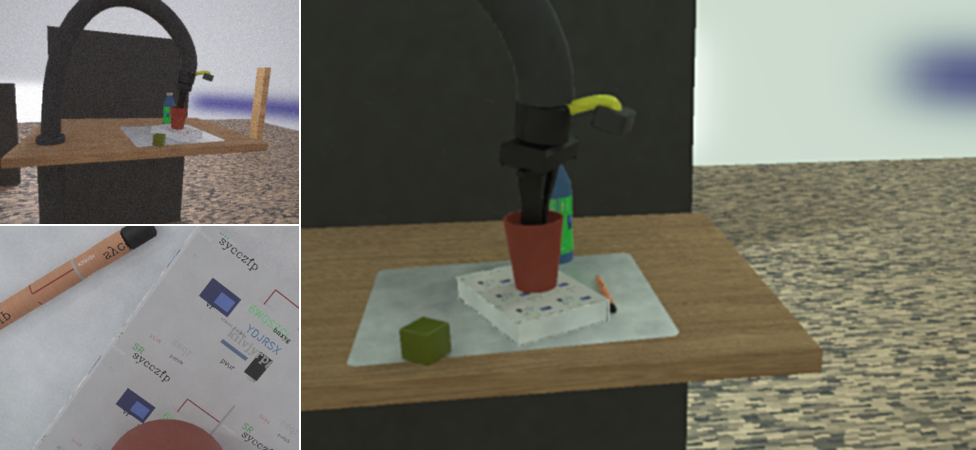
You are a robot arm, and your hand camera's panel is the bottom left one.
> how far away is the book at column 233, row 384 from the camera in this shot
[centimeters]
approx. 20.3 centimeters
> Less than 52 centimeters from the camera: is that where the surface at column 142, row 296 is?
yes
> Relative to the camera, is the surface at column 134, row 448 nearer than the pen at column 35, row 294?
yes
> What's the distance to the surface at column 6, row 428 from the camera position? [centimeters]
approx. 24.2 centimeters
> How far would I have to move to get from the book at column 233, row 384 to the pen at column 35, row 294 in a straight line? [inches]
approx. 3.4 inches
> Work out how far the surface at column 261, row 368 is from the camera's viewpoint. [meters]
approx. 0.201 meters
